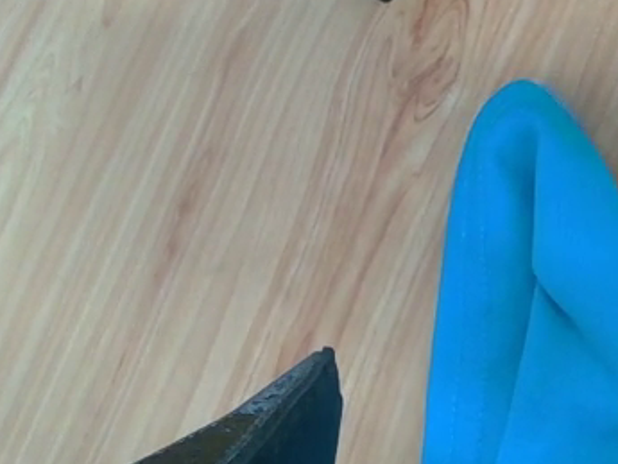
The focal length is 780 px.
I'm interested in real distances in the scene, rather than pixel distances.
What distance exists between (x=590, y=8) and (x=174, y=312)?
0.587 feet

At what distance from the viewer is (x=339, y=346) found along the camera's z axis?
251 mm

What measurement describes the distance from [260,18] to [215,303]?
114 mm

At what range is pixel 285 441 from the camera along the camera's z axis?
10.8cm

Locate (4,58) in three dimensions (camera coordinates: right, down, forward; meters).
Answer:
(-0.138, -0.080, 0.409)

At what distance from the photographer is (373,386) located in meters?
0.239

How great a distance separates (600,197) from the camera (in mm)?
189

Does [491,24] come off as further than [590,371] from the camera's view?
Yes

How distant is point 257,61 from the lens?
31.2 centimetres

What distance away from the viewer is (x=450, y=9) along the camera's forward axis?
267mm

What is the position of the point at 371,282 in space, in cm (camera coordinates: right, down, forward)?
(2.1, 1.6, 25.2)

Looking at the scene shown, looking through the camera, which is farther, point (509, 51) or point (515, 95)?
point (509, 51)

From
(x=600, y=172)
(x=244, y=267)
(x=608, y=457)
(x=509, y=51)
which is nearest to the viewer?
(x=608, y=457)

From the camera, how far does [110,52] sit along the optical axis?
36.6 centimetres

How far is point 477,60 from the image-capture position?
0.254m

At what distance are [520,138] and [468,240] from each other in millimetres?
34

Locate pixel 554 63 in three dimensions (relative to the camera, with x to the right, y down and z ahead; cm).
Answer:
(7.7, -5.3, 23.7)

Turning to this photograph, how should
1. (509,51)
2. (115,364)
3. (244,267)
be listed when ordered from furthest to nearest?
1. (115,364)
2. (244,267)
3. (509,51)

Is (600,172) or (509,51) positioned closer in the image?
(600,172)

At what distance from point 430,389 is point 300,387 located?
0.354 ft

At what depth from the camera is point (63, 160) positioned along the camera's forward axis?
1.182ft

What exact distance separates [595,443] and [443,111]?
12.3cm

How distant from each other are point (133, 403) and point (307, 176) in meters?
0.103
